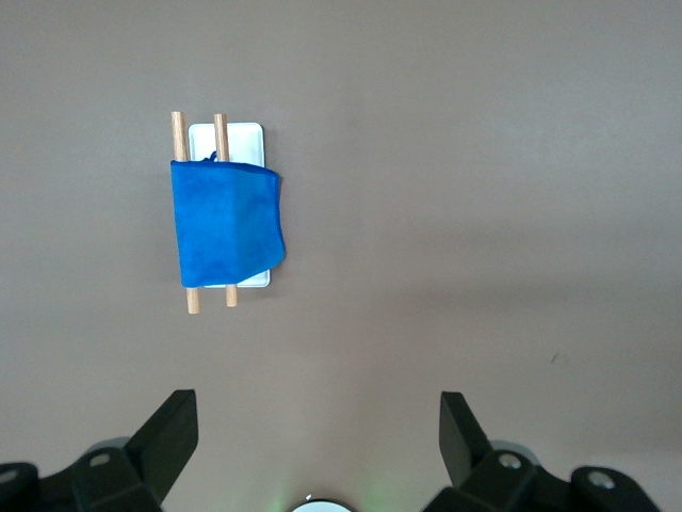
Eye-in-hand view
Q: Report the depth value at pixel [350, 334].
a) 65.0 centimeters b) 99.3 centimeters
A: a
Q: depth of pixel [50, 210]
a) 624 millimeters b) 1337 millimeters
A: a
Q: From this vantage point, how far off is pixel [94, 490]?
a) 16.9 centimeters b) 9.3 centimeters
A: b
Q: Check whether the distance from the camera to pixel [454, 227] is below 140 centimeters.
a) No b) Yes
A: b
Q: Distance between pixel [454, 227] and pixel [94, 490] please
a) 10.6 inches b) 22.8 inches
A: b
